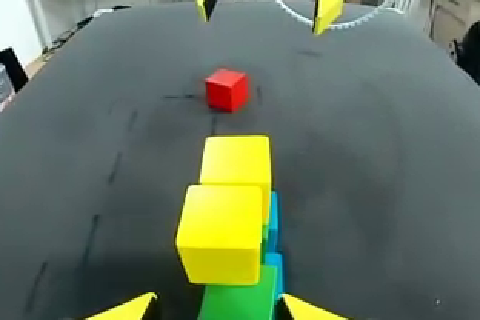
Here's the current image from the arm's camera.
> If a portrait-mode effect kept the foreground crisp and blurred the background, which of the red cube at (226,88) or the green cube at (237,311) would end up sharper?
the green cube
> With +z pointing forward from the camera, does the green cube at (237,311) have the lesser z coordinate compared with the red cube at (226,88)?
yes
